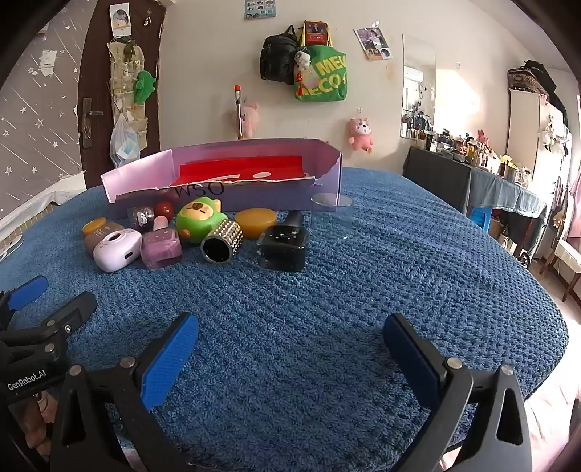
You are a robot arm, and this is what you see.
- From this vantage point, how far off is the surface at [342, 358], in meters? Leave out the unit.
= 0.097
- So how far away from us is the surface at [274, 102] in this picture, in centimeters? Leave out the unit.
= 120.5
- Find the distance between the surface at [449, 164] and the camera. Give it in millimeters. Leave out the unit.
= 936
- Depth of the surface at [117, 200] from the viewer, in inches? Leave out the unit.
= 8.6
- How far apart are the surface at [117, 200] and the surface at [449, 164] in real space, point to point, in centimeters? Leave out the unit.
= 138.2
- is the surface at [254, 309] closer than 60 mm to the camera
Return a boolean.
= False
